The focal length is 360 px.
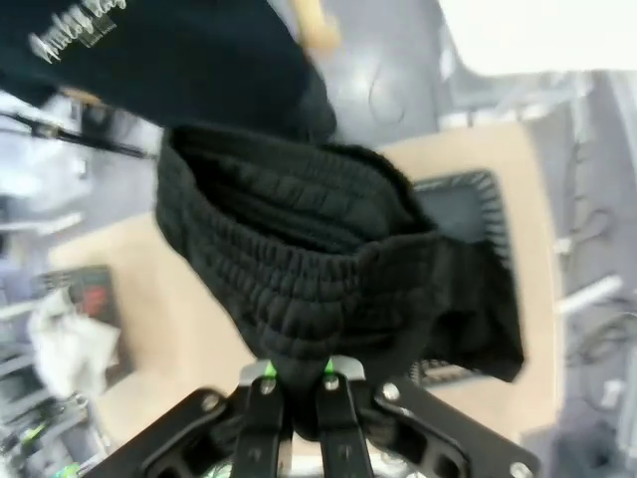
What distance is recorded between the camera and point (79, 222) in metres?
1.91

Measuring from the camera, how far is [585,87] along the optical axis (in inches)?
45.49

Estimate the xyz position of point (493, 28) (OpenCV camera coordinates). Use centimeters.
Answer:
(33.0, -41.2, 53.9)

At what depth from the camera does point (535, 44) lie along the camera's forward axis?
1.714 feet

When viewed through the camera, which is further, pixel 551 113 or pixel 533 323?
pixel 551 113

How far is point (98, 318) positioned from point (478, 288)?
764mm

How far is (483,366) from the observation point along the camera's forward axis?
1.567ft

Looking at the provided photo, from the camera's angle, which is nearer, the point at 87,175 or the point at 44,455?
the point at 87,175

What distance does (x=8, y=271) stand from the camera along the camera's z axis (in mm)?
2256

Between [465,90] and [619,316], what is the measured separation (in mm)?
1253

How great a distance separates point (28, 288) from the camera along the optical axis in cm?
216.2

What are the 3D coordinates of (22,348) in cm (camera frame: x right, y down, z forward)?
(-233.5, 79.6, 209.1)

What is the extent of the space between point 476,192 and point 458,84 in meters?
0.96

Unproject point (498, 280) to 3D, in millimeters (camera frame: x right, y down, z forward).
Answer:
(256, 47, 472)

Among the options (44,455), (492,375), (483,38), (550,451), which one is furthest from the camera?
(44,455)

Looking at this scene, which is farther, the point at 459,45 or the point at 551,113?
the point at 551,113

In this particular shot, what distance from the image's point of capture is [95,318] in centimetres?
69.5

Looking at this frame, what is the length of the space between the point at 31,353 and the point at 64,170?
1251 mm

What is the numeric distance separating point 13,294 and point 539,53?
354.3cm

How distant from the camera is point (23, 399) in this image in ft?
5.28

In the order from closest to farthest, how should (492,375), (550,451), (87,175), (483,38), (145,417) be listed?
(492,375)
(483,38)
(145,417)
(550,451)
(87,175)

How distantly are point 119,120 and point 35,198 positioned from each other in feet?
3.08

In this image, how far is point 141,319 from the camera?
770mm
